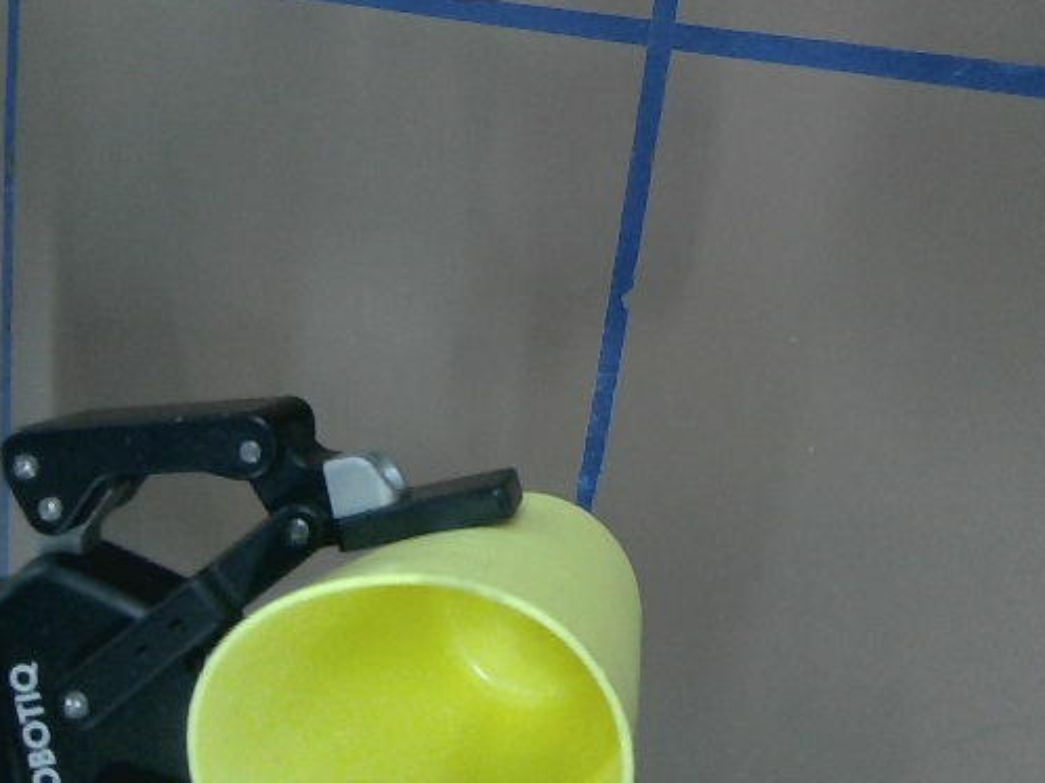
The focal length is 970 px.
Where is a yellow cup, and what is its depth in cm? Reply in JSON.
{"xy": [468, 655], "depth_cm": 22.3}
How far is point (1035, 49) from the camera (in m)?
0.31
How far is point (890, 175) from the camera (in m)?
0.33
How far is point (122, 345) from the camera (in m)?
0.53
